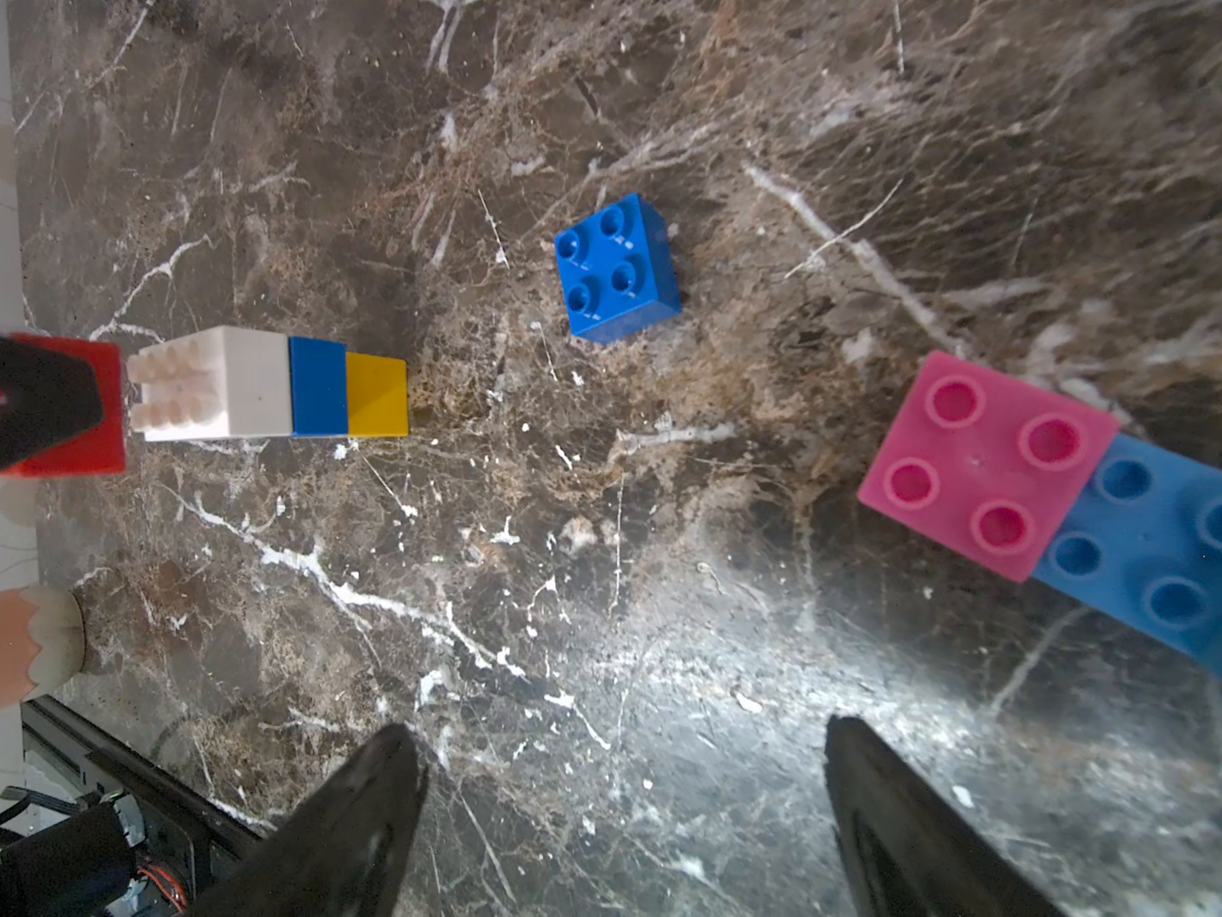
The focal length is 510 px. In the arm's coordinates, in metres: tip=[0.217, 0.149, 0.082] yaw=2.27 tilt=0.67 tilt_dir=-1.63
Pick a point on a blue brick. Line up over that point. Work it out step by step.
Blue brick: at (1171, 533)
Spot straight below the gripper: (744, 626)
Error right in the image ≈ 0.088 m
Error up in the image ≈ 0.038 m
Image right, in the arm's axes = (cos(yaw), sin(yaw)) = (cos(2.27), sin(2.27)) = (-0.644, 0.765)
Image up, in the arm's axes = (-sin(yaw), cos(yaw)) = (-0.765, -0.644)
Move = error right * image right + error up * image up = 0.088 * (-0.644, 0.765) + 0.038 * (-0.765, -0.644) = (-0.086, 0.043) m
New position = tip + move = (0.217, 0.149) + (-0.086, 0.043) = (0.131, 0.192) m
Distance to move = sqrt((-0.086)^2 + 0.043^2) = 0.096 m
Lined up before moving (within 0.02 m)? 0.096 >= 0.02, so no
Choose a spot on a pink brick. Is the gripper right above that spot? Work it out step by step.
Pink brick: at (993, 450)
Spot straight below the gripper: (744, 626)
Error right in the image ≈ 0.057 m
Error up in the image ≈ 0.052 m
Image right, in the arm's axes = (cos(yaw), sin(yaw)) = (cos(2.27), sin(2.27)) = (-0.644, 0.765)
Image up, in the arm's axes = (-sin(yaw), cos(yaw)) = (-0.765, -0.644)
Move = error right * image right + error up * image up = 0.057 * (-0.644, 0.765) + 0.052 * (-0.765, -0.644) = (-0.076, 0.010) m
New position = tip + move = (0.217, 0.149) + (-0.076, 0.010) = (0.141, 0.159) m
Distance to move = sqrt((-0.076)^2 + 0.010^2) = 0.077 m
Lined up (within 0.02 m)? 0.077 >= 0.02, so no
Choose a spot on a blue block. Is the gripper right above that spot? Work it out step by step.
Blue block: at (616, 272)
Spot straight below the gripper: (744, 626)
Error right in the image ≈ -0.032 m
Error up in the image ≈ 0.100 m
Image right, in the arm's axes = (cos(yaw), sin(yaw)) = (cos(2.27), sin(2.27)) = (-0.644, 0.765)
Image up, in the arm's axes = (-sin(yaw), cos(yaw)) = (-0.765, -0.644)
Move = error right * image right + error up * image up = -0.032 * (-0.644, 0.765) + 0.100 * (-0.765, -0.644) = (-0.056, -0.089) m
New position = tip + move = (0.217, 0.149) + (-0.056, -0.089) = (0.161, 0.060) m
Distance to move = sqrt((-0.056)^2 + (-0.089)^2) = 0.105 m
Lined up (within 0.02 m)? 0.105 >= 0.02, so no
